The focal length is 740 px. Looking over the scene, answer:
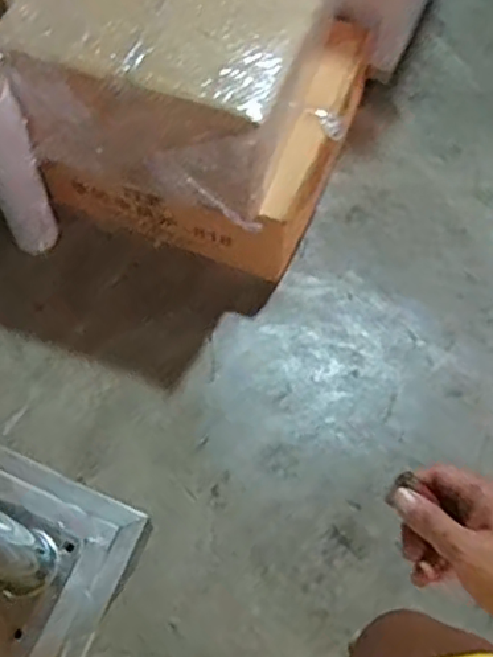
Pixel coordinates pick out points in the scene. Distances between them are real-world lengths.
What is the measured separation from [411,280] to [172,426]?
604 millimetres

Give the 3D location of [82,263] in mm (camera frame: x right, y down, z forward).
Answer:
(-364, -144, 1624)

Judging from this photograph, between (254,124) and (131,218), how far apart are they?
497 millimetres

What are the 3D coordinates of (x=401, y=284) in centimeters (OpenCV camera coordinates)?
(33.3, -9.5, 161.6)

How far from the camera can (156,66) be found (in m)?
1.12

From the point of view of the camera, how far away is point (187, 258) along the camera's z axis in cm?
152.6

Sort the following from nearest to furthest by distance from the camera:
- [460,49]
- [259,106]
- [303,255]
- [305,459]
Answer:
[259,106], [305,459], [303,255], [460,49]

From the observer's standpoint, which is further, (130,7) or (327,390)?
(327,390)

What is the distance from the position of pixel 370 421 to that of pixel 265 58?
72.3 cm

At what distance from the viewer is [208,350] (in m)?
1.53

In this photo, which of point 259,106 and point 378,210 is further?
point 378,210

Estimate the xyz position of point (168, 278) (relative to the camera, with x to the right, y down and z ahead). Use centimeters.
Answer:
(-16.0, -10.3, 150.9)

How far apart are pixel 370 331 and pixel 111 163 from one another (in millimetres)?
636

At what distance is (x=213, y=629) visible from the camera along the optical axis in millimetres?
1319

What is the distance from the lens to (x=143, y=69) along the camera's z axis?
3.668ft

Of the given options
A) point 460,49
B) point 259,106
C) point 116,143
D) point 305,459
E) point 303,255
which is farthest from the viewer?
point 460,49

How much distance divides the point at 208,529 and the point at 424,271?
0.72 metres

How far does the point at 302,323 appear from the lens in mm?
1570

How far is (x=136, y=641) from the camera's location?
4.224 ft

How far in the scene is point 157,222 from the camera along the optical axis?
1.54m

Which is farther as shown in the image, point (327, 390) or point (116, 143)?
point (327, 390)

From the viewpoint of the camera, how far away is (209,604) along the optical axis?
4.387 ft

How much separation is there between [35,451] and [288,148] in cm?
74.8
